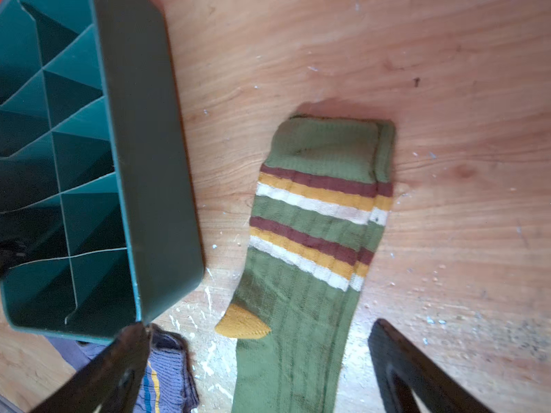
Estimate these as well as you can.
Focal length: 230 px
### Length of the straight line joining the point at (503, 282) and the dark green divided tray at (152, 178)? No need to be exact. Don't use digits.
two hundred fifty-one millimetres

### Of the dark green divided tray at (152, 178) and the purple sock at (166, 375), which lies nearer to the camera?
the dark green divided tray

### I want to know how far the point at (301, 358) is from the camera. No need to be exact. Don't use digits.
one hundred ninety-six millimetres

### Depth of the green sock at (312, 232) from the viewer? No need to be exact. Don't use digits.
one hundred eighty-one millimetres

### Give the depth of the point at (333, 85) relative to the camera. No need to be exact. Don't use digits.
one hundred seventy-nine millimetres

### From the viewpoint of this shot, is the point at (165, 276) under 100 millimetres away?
no

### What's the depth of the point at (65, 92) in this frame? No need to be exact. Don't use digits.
two hundred twenty-four millimetres

